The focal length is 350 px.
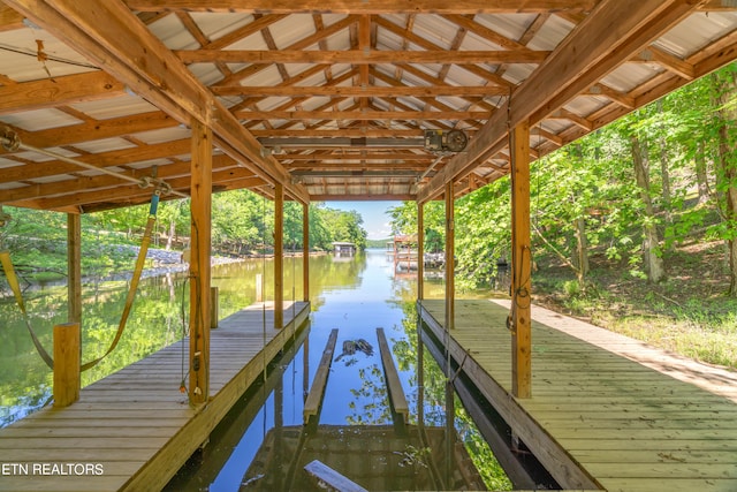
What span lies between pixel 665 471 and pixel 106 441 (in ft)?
11.5

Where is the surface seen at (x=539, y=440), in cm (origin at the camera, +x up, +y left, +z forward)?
(-141, -124, 257)

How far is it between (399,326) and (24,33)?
23.7 feet

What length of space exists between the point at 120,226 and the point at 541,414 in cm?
1744

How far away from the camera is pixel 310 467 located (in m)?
2.86

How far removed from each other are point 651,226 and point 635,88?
21.5ft

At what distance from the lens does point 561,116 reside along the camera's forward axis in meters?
3.67

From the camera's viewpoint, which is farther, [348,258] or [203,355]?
[348,258]

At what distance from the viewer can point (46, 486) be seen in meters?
1.96

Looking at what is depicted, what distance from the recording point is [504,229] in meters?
8.98

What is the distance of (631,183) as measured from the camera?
27.2 feet

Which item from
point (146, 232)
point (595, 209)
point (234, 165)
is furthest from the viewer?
point (595, 209)

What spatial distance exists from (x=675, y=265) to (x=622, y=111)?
8.72m

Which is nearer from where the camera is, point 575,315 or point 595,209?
point 575,315

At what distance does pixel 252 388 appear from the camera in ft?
15.0

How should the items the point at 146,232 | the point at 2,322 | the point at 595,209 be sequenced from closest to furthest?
the point at 146,232 → the point at 2,322 → the point at 595,209

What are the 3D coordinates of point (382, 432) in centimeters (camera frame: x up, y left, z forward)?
(-184, -14, 349)

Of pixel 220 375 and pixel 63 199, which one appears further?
pixel 63 199

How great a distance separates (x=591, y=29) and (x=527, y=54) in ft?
1.71

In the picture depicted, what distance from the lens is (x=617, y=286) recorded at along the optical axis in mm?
9516

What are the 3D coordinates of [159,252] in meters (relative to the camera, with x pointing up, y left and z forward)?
(-0.38, 11.40, 19.31)

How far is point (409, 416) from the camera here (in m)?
3.80

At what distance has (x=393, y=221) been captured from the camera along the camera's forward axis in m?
18.7
